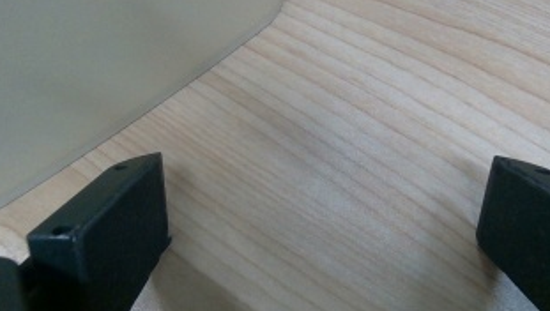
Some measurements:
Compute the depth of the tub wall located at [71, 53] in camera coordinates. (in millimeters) Around 89mm.
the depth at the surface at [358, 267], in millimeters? Around 96mm.
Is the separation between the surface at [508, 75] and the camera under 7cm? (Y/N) N.
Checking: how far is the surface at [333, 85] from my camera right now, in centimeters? Around 12.2cm.
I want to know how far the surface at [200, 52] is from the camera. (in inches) Around 4.6in.
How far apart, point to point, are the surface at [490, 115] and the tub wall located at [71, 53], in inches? Around 4.6in.
